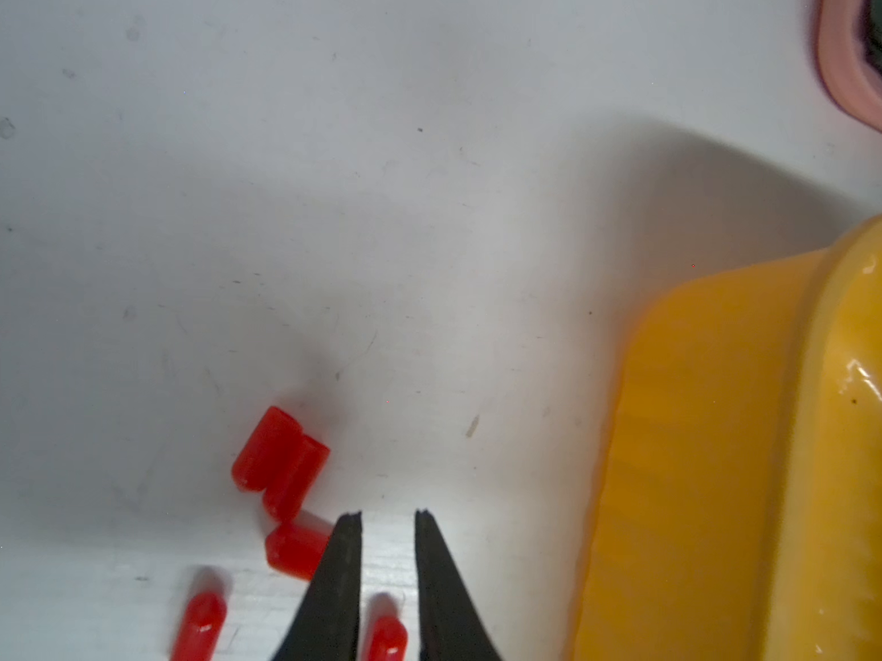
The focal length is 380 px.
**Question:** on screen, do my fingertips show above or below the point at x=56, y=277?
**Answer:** below

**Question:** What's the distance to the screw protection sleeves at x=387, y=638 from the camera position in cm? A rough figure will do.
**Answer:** 12 centimetres

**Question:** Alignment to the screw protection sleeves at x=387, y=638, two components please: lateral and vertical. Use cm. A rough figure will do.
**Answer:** left 0 centimetres, down 5 centimetres

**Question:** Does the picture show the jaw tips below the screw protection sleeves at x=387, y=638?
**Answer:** no

